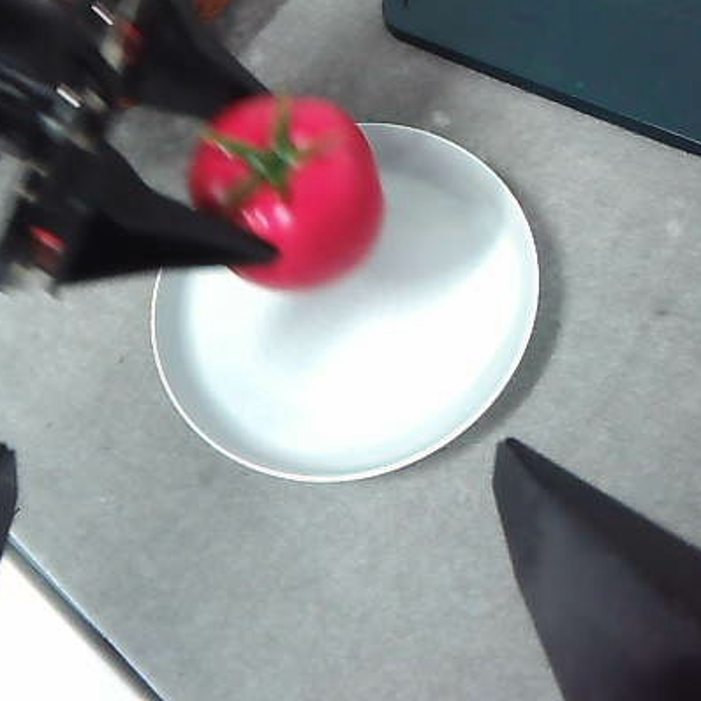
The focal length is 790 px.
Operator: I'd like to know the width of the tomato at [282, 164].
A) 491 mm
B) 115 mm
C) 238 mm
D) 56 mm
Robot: D
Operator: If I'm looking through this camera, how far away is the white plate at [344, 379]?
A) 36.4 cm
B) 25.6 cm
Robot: A
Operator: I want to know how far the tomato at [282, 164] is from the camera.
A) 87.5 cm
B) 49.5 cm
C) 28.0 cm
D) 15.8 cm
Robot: C
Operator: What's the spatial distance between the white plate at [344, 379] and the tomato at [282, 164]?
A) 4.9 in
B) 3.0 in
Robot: A
